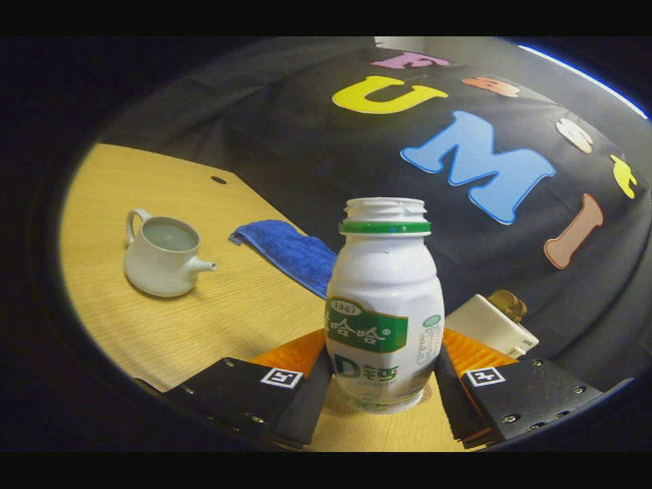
pixel <432, 216> to pixel <296, 128> dist (cm): 52
pixel <432, 216> distance to camera (cm): 44
pixel <377, 320> distance from pixel <294, 161> (cm): 59
pixel <296, 128> z-depth (cm): 55
point-to-point distance pixel <330, 345>–pixel <418, 341> (cm): 5
distance camera to pixel <330, 345> (cm): 10
